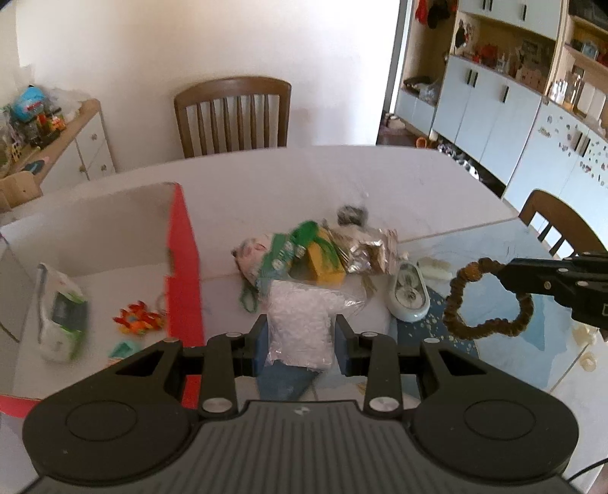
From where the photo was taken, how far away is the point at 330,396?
231mm

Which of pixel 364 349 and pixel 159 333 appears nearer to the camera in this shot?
pixel 364 349

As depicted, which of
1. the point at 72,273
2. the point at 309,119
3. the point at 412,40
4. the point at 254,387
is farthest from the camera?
the point at 412,40

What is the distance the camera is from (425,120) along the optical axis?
7.711 ft

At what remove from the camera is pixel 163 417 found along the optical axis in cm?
5.1

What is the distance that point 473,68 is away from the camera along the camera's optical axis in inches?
62.29

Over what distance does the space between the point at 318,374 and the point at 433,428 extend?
0.21m

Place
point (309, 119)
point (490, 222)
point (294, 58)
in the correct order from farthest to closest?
point (309, 119) > point (294, 58) > point (490, 222)

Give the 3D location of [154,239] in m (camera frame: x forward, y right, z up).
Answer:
(0.293, -0.166, 0.016)

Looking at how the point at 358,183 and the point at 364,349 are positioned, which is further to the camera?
the point at 358,183

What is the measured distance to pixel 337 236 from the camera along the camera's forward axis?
32.8cm

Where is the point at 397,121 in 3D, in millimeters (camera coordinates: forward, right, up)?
(2615, 1011, 1373)

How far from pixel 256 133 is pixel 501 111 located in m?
1.81

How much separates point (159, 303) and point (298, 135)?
112.1 cm

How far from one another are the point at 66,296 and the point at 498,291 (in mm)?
547

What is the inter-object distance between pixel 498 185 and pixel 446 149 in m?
0.59

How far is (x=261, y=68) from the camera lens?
0.94 m

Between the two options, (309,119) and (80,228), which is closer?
(80,228)

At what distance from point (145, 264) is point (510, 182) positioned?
227.5cm

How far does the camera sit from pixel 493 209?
460 mm

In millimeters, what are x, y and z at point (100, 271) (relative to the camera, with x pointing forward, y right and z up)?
(300, -258, -24)

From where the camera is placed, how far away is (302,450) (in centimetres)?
4.5

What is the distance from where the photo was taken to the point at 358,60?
3.351ft
